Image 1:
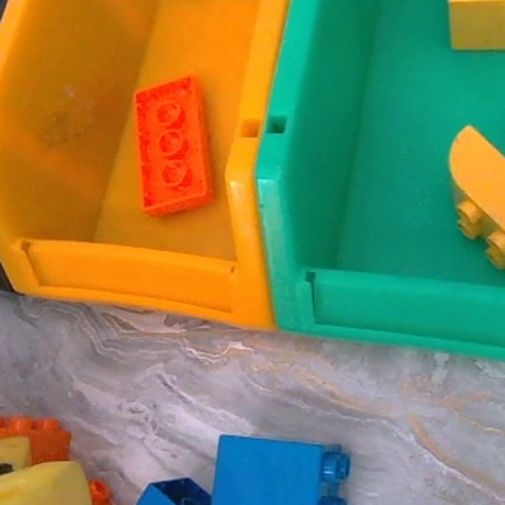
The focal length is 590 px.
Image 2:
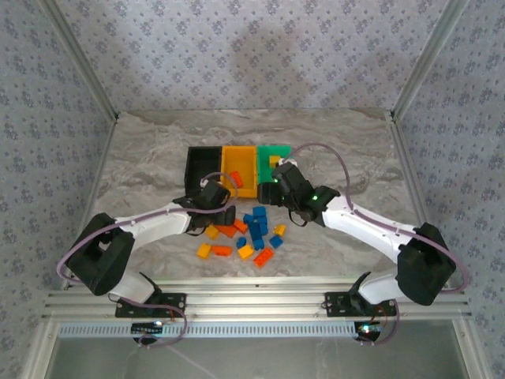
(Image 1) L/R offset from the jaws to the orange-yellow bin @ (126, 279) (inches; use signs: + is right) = -2.8
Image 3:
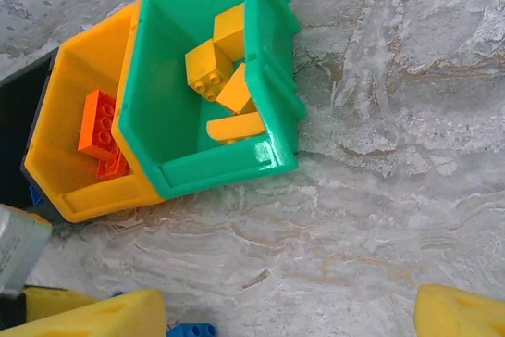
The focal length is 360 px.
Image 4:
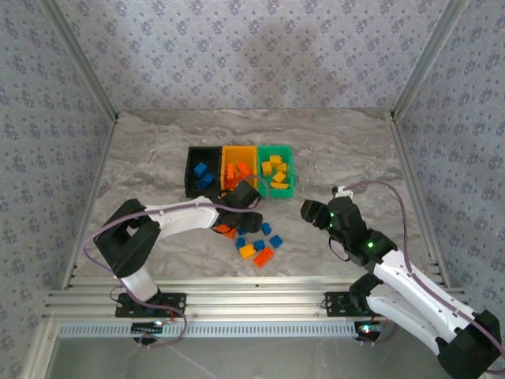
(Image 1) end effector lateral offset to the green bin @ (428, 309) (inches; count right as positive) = +1.5
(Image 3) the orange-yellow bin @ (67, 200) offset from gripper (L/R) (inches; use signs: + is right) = -7.9
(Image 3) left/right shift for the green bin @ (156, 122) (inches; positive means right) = -4.1
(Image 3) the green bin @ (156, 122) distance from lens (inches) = 11.3
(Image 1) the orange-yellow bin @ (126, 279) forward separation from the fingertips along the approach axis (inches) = 5.4
